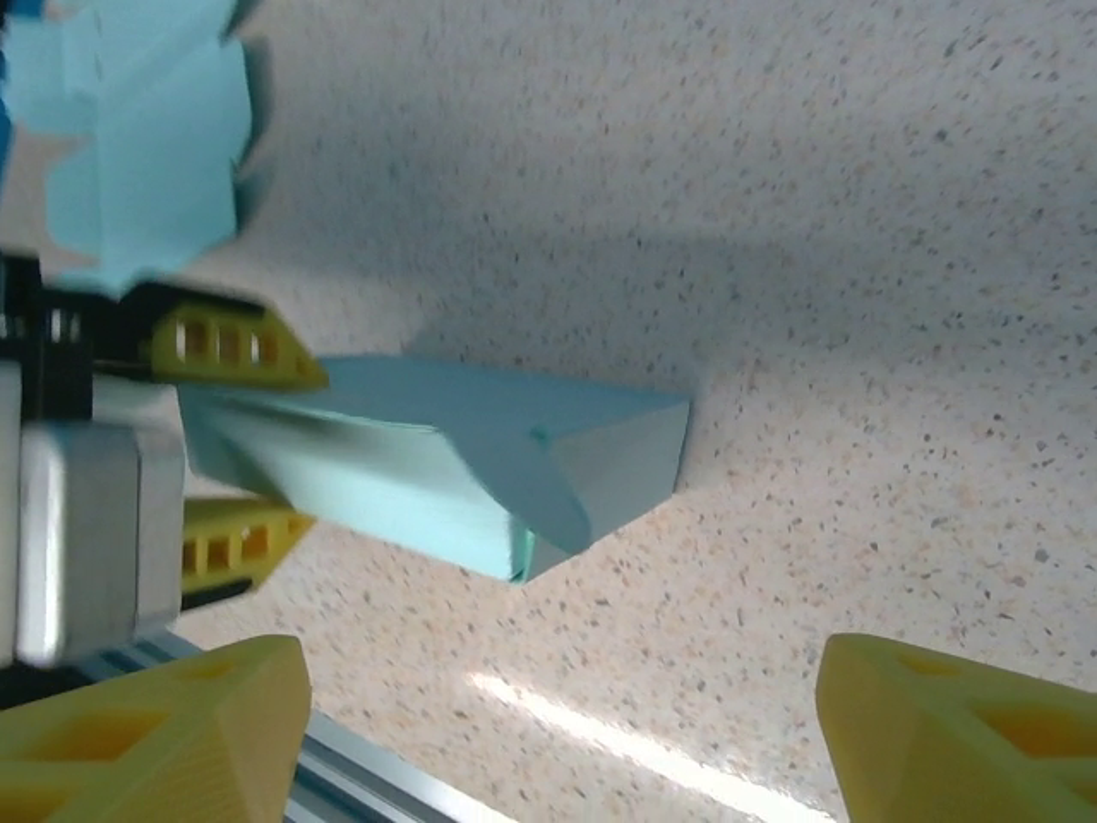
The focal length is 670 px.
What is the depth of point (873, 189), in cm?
24.0
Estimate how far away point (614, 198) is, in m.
0.290
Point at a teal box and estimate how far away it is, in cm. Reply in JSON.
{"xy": [492, 472], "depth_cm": 16.7}
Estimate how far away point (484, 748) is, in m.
0.285
